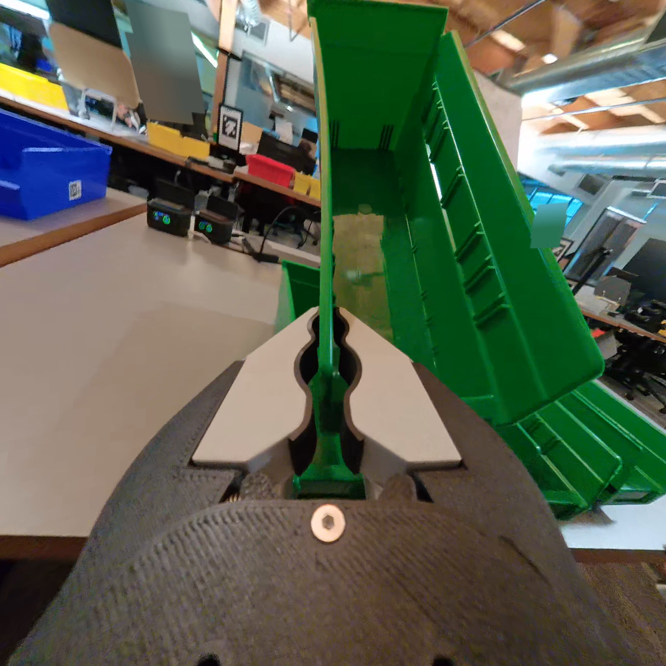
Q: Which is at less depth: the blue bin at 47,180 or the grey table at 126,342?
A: The grey table is in front.
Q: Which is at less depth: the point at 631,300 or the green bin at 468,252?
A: The green bin at 468,252 is in front.
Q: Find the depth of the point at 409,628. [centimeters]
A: The point at 409,628 sits about 3.9 centimeters away.
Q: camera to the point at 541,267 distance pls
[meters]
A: It's 0.143 meters away.
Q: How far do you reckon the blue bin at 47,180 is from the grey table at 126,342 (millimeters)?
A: The distance is about 367 millimeters.
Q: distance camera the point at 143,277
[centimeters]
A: Depth: 42.4 centimeters.
